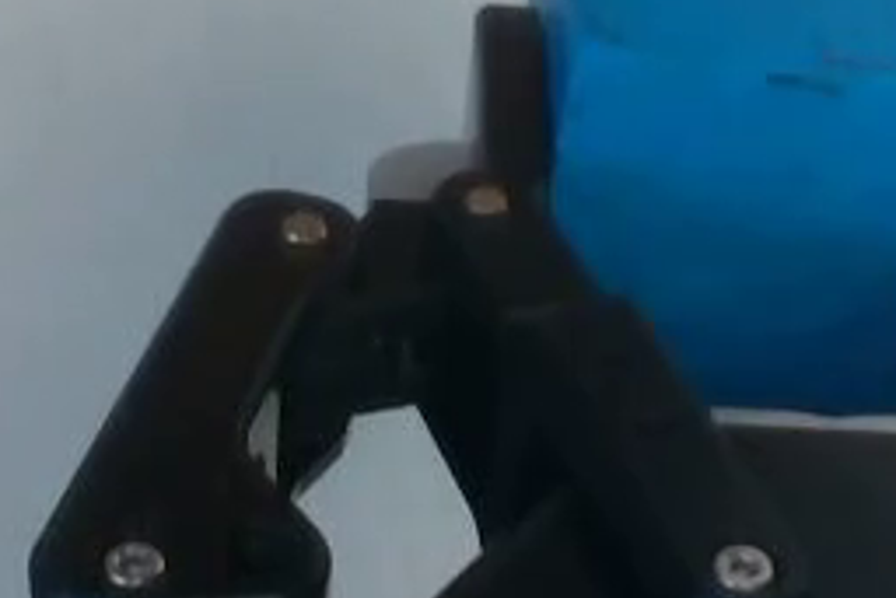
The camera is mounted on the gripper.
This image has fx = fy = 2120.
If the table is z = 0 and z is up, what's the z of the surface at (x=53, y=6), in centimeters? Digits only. 0.0
